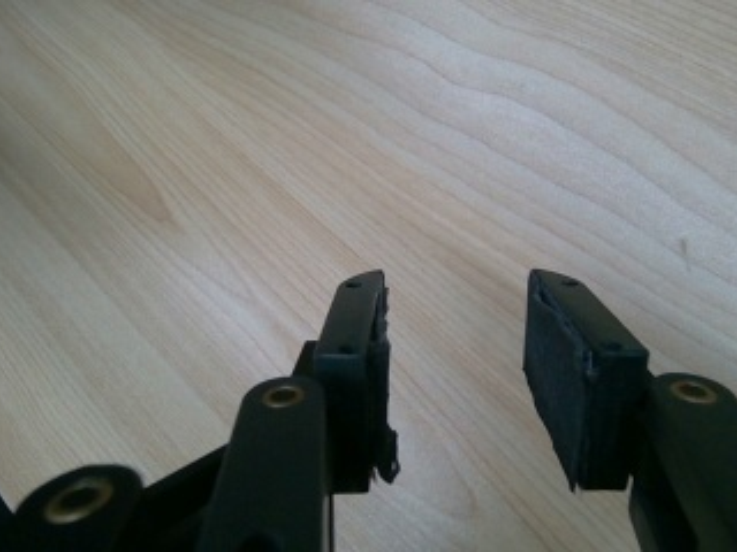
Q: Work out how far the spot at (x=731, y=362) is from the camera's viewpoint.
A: It's 13.5 cm away.
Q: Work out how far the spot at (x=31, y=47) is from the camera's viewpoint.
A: It's 25.3 cm away.
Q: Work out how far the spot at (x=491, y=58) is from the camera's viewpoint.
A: It's 17.7 cm away.
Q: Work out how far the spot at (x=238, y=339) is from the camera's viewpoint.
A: It's 18.5 cm away.
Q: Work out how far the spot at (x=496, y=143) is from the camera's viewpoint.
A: It's 17.0 cm away.
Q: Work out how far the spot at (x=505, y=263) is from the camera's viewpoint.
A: It's 16.1 cm away.
